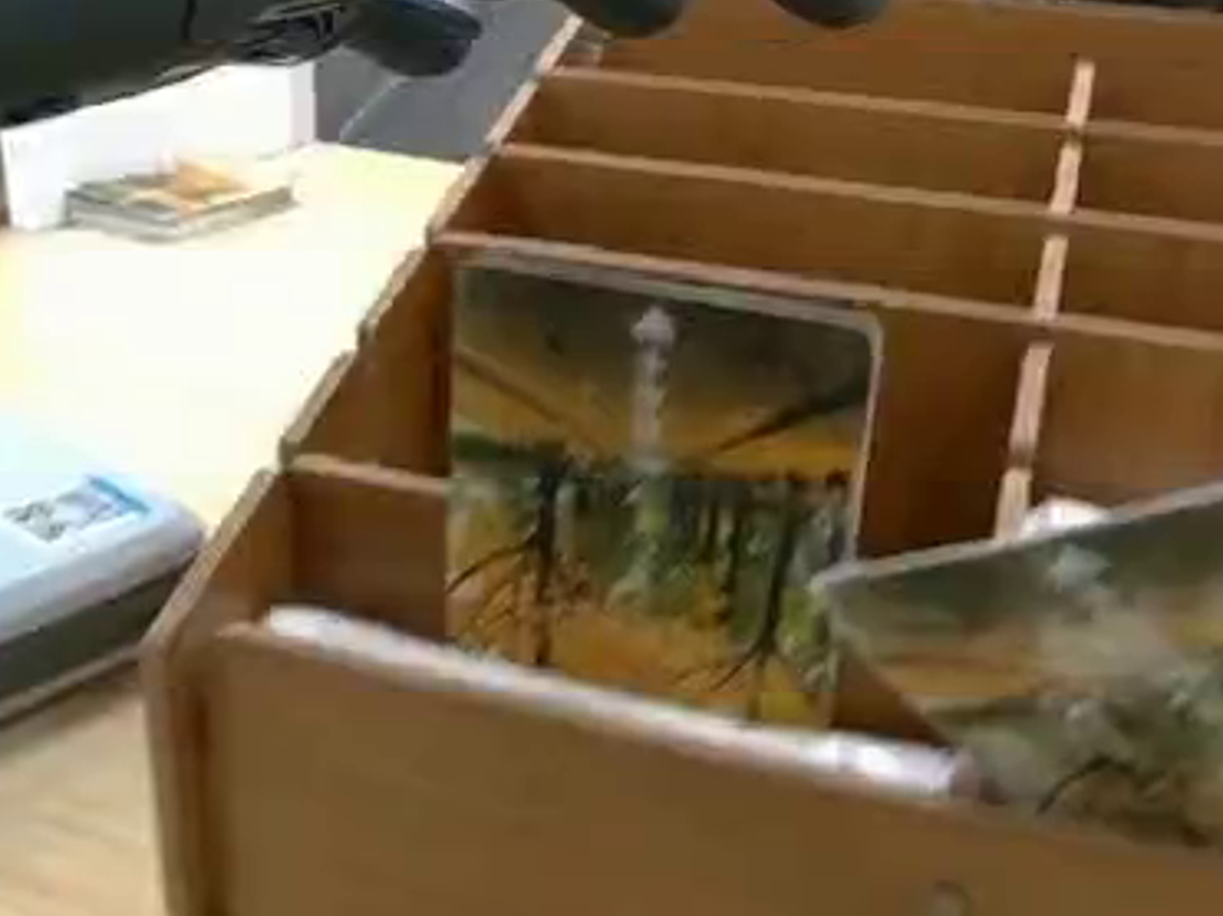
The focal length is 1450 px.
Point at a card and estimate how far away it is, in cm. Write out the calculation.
Pixel: (664, 403)
Opposite edges: (452, 462), (850, 521)
Span in pixels = sqrt((850 - 452)**2 + (521 - 462)**2) = 402 px
Physical span ~ 5.0 cm
Distance = focal length * physical span / span in pixels = 1450 * 5.0 / 402 = 18.0 cm
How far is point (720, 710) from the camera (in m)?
0.181
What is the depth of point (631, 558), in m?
0.179
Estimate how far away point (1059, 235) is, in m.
0.217
